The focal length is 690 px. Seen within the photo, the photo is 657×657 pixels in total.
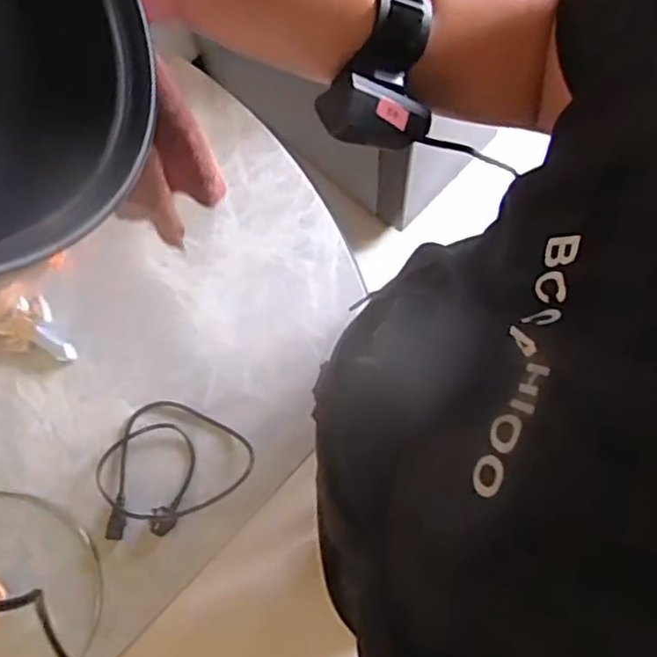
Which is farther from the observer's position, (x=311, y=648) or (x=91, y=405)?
(x=311, y=648)

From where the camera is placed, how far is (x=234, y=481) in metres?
0.888

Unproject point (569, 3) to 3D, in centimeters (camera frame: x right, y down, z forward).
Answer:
(14.4, -19.4, 41.2)

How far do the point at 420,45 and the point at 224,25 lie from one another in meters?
0.113

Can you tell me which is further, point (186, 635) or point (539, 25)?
point (186, 635)

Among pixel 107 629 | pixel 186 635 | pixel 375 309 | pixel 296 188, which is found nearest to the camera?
pixel 375 309

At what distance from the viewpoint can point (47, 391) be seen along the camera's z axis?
0.942 metres

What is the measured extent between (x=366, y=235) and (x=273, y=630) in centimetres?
98.5

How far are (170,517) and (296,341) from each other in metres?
0.276

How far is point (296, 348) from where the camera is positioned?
94.3 cm

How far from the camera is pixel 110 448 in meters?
0.904

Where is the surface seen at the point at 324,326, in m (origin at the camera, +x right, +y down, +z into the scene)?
(-0.005, -0.002, 0.949)

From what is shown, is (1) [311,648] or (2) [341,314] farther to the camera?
(1) [311,648]

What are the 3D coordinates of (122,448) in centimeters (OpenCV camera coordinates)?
(-26.2, 15.4, 89.8)

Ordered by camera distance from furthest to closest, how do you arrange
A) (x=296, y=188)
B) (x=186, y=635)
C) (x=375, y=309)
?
(x=186, y=635), (x=296, y=188), (x=375, y=309)

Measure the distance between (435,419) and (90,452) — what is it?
630mm

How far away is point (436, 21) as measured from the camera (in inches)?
15.96

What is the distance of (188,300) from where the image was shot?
95.3 centimetres

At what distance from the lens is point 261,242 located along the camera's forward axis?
3.181 ft

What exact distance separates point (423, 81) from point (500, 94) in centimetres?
6.6

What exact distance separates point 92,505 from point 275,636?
0.942m

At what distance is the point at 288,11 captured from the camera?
375 mm

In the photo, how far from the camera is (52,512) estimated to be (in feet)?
2.999
